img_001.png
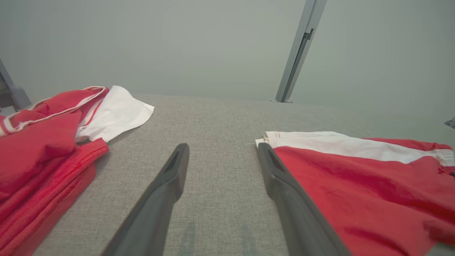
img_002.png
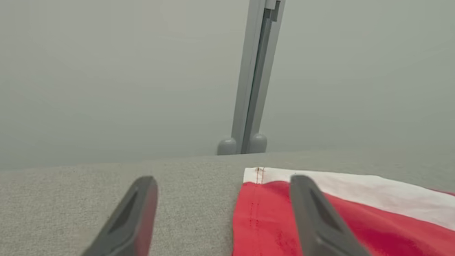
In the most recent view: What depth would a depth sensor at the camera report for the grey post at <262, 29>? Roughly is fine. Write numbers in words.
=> six hundred thirty-two millimetres
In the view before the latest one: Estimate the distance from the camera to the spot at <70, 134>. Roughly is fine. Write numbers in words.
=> one hundred seventy-eight millimetres
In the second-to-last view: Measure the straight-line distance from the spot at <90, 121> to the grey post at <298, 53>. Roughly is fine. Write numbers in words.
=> six hundred fifty-four millimetres
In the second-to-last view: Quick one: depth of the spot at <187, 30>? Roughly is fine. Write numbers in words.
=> five hundred thirty-eight millimetres
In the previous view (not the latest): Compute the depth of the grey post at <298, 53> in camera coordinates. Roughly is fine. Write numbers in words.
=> six hundred twenty-four millimetres
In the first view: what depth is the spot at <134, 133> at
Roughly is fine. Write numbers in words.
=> two hundred forty-five millimetres
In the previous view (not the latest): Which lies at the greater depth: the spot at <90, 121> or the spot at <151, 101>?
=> the spot at <151, 101>
